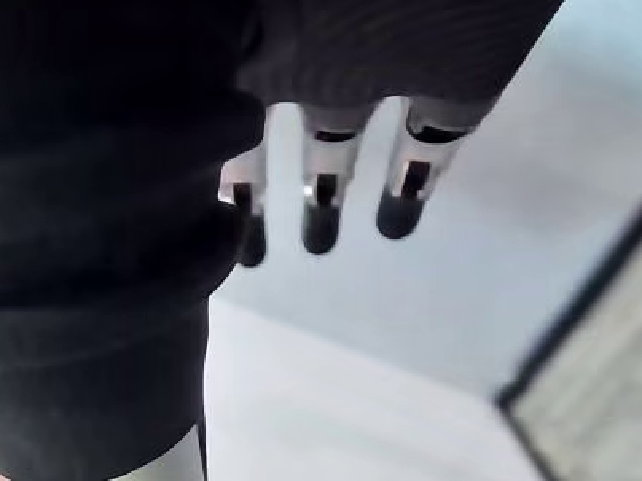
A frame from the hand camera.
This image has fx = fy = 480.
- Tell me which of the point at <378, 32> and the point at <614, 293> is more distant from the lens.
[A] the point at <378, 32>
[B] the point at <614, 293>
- [B] the point at <614, 293>
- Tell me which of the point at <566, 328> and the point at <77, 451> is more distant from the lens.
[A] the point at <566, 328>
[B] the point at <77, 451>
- [A] the point at <566, 328>
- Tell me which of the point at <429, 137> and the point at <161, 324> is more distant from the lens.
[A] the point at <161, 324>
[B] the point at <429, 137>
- [B] the point at <429, 137>
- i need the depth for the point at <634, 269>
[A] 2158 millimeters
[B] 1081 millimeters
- [B] 1081 millimeters
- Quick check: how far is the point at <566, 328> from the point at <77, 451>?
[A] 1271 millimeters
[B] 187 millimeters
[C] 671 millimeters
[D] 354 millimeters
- [A] 1271 millimeters
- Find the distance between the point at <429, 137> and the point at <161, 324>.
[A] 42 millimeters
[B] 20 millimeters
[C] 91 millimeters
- [C] 91 millimeters
